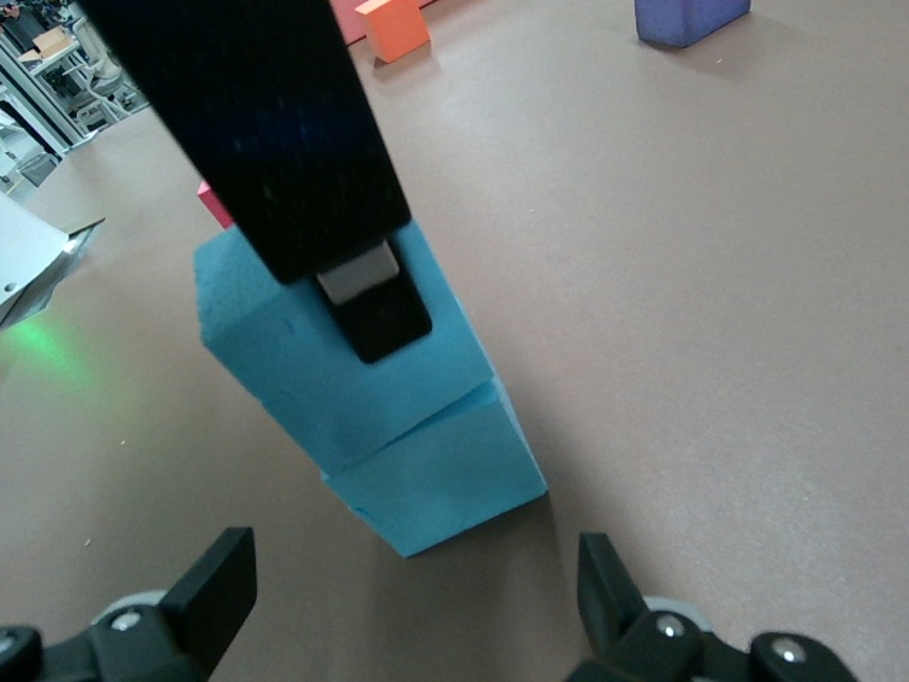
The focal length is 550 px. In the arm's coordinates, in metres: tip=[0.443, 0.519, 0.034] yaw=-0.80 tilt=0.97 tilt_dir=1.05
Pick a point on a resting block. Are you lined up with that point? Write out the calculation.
Resting block: pixel (671, 22)
Where the gripper would land, going straight down: (474, 596)
Gap right in the image ~ 0.180 m
Gap up in the image ~ 0.382 m
Image right, in the arm's axes = (cos(yaw), sin(yaw)) = (cos(-0.80), sin(-0.80)) = (0.697, -0.717)
Image up, in the arm's axes = (-sin(yaw), cos(yaw)) = (0.717, 0.697)
Move = gap right * image right + gap up * image up = 0.180 * (0.697, -0.717) + 0.382 * (0.717, 0.697) = (0.399, 0.137) m
Target = tip + move = (0.443, 0.519) + (0.399, 0.137) = (0.842, 0.656) m
Distance to move = sqrt(0.399**2 + 0.137**2) = 0.422 m
Lined up (within 0.02 m)? 0.422 >= 0.02, so no
